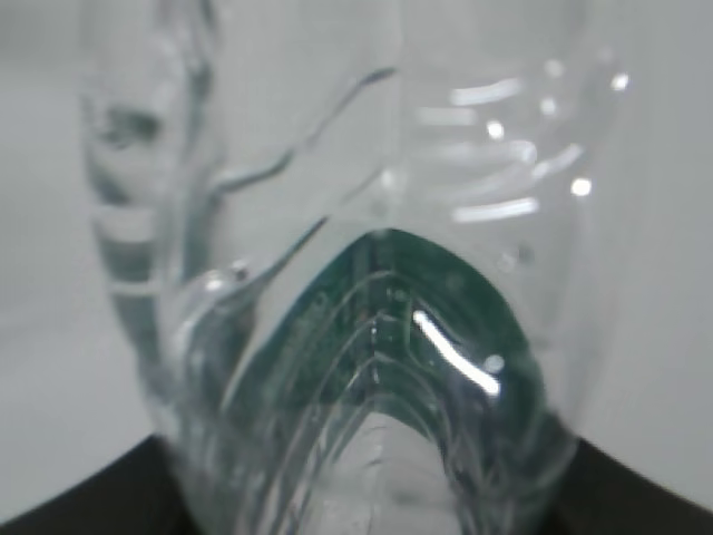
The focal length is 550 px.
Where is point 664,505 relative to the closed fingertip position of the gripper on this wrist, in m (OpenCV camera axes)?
(0.036, 0.004, -0.058)

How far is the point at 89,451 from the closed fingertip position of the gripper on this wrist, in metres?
0.197

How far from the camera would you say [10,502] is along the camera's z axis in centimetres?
21.6

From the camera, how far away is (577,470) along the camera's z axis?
0.236 feet

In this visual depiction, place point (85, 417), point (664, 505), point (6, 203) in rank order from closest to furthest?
point (664, 505) → point (6, 203) → point (85, 417)

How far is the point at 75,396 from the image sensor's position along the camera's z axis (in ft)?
0.794

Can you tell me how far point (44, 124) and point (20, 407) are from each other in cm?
10.9

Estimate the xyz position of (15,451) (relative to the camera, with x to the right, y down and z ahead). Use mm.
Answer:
(-134, 80, 215)

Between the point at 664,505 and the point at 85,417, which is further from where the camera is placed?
the point at 85,417

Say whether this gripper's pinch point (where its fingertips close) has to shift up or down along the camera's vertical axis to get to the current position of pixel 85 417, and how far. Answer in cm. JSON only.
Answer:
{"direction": "down", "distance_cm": 5.2}

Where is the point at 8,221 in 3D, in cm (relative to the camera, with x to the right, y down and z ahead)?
(-12.3, -0.9, 19.4)

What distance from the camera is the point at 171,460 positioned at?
7.6 centimetres

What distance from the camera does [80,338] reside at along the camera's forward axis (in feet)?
0.784

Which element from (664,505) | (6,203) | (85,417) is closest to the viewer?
(664,505)

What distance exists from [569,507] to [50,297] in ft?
0.703

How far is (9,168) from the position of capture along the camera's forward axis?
7.44 inches

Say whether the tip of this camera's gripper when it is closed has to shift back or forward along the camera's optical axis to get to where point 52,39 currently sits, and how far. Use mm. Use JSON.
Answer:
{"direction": "forward", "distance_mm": 76}

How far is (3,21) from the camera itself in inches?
7.00

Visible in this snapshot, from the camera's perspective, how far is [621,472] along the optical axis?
72 mm

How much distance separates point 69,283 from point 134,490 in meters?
0.184

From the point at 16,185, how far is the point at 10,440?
0.099m

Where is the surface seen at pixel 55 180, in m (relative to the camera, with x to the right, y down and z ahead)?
(-0.115, -0.026, 0.209)

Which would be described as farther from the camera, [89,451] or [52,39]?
[89,451]

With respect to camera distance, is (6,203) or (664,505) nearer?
(664,505)

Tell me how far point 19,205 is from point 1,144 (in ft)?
0.075

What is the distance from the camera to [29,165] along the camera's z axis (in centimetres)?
19.6

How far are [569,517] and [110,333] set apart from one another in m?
0.241
